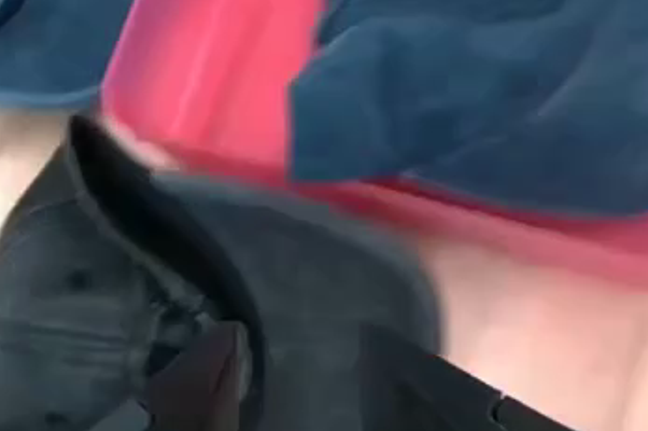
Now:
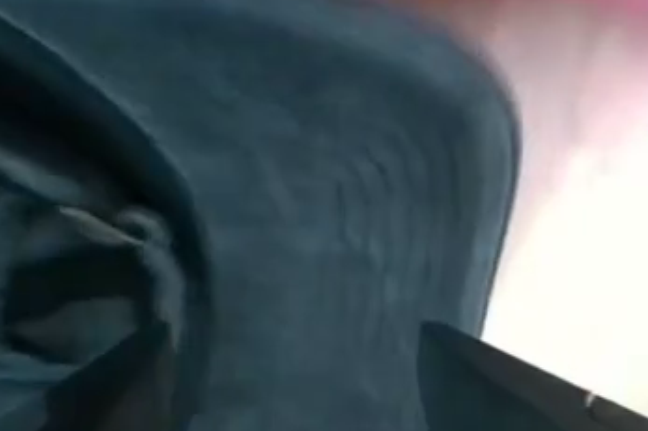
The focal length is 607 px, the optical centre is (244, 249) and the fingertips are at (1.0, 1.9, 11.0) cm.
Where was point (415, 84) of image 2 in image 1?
[387, 267]
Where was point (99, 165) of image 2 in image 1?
[217, 296]
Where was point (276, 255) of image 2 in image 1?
[305, 362]
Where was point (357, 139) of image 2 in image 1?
[354, 293]
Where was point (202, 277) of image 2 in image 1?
[261, 371]
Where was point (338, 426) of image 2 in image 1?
out of view
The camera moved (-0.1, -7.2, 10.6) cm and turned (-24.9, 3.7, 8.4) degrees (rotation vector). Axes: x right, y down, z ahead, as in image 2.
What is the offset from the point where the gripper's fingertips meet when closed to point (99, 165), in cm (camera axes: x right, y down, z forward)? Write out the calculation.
In image 1: (217, 296)
Lens distortion: small
Corrected for the turn = (217, 296) rotated by (24.9, -3.7, -8.4) degrees = (161, 30)
Shift in y = 30 - 165 = -135 px
Pixels from centre = 30 - 249 = -219 px
Depth = (focal length * move down - pixels from centre * move ahead) / shift = (607 * (-7.2) - (-219) * 10.6) / (-135) = (-4370.4 - (-2321.4)) / (-135) = -2049 / (-135) = 15.2 cm
Right of the camera = (x - centre x) * depth / focal length = (99 - 244) * 15.2 / 607 = -3.6 cm
Down from the camera = (y - centre y) * depth / focal length = (165 - 249) * 15.2 / 607 = -2.1 cm
Offset = (right, down, depth) - fingertips = (-3.6, -2.1, 15.2) - (1.0, 1.9, 11.0) = (-4.6, -4.0, 4.2) cm
Between the fingers? no
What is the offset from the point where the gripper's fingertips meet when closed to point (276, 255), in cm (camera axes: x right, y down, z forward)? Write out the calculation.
In image 1: (305, 362)
Lens distortion: small
Corrected for the turn = (305, 362) rotated by (24.9, -3.7, -8.4) degrees = (262, 87)
Shift in y = 87 - 255 = -168 px
Pixels from centre = 87 - 249 = -162 px
Depth = (focal length * move down - pixels from centre * move ahead) / shift = (607 * (-7.2) - (-162) * 10.6) / (-168) = (-4370.4 - (-1717.2)) / (-168) = -2653.2 / (-168) = 15.8 cm
Right of the camera = (x - centre x) * depth / focal length = (276 - 244) * 15.8 / 607 = 0.8 cm
Down from the camera = (y - centre y) * depth / focal length = (255 - 249) * 15.8 / 607 = 0.2 cm
Offset = (right, down, depth) - fingertips = (0.8, 0.2, 15.8) - (1.0, 1.9, 11.0) = (-0.2, -1.7, 4.8) cm
Between the fingers? no
